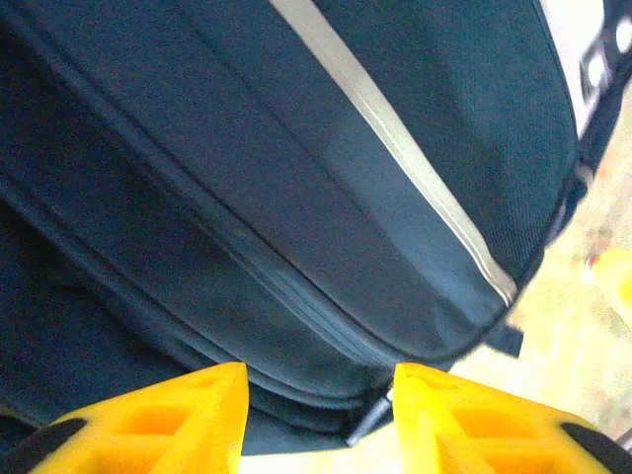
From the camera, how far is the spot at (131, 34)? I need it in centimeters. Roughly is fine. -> 9 cm
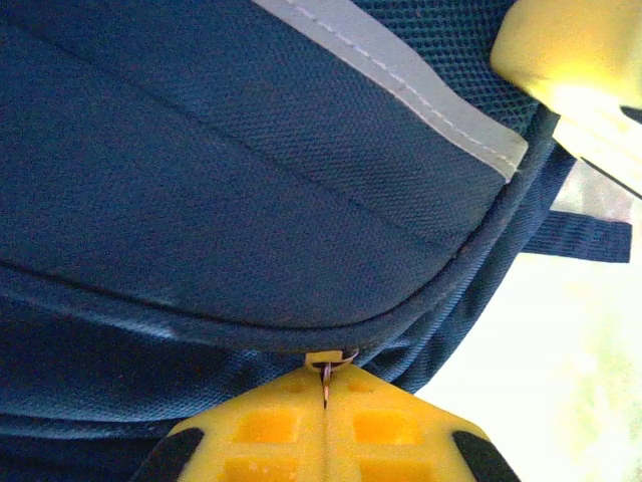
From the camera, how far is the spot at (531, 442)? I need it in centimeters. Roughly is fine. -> 21 cm
